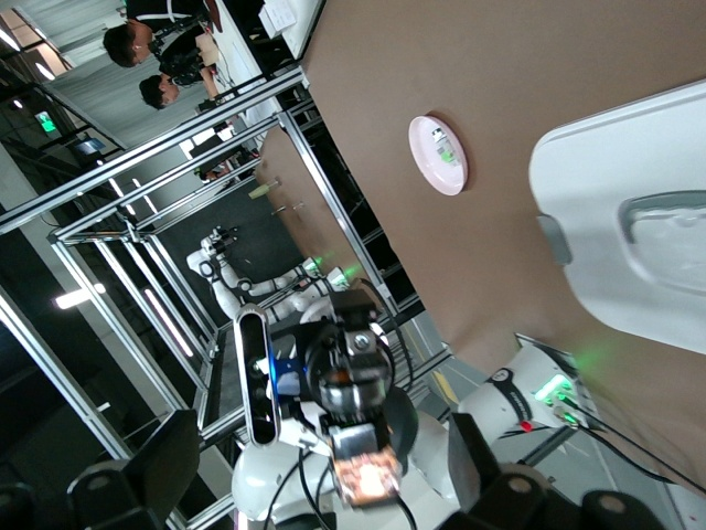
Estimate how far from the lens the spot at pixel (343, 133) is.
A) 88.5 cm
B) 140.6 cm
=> B
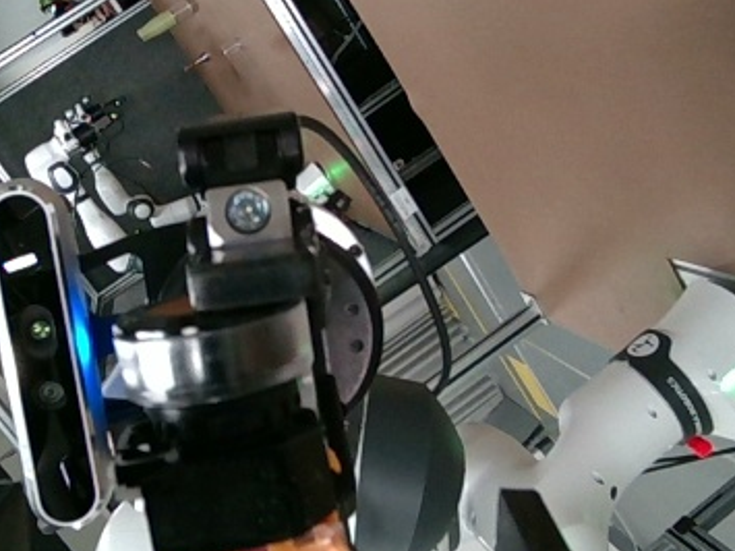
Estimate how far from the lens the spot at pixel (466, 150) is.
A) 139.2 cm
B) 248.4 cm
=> A
